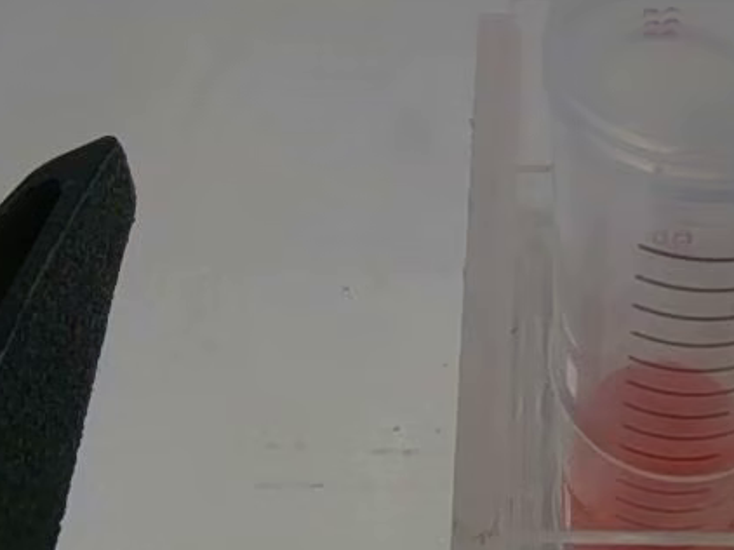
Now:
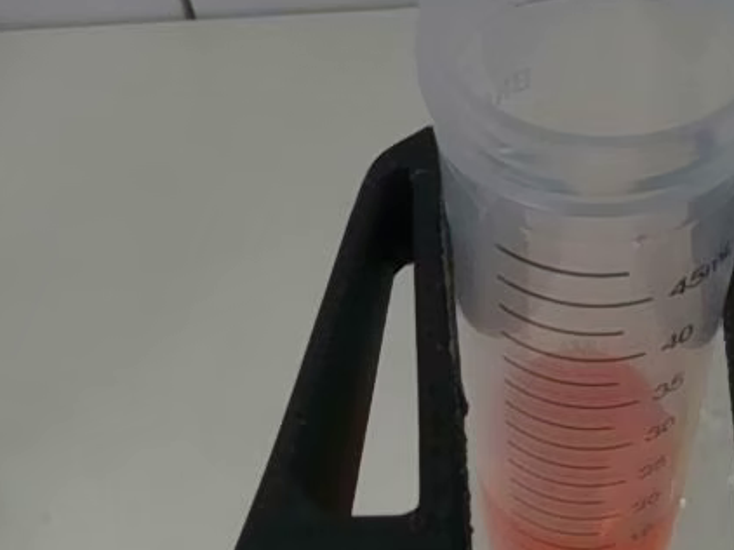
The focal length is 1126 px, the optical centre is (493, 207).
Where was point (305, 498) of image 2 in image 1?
on the gripper
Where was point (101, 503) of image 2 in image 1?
hidden
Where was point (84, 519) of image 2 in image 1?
out of view
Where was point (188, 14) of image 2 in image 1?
out of view
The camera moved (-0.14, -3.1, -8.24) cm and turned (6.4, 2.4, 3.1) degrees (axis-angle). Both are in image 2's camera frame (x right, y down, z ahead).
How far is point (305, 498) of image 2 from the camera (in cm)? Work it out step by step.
Same point in image 1: it moves with the camera, so can't triangulate
Depth by eye ≈ 8.2 cm
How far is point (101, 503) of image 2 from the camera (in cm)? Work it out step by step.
Same point in image 1: hidden, so can't triangulate
Depth by eye ≈ 30.6 cm
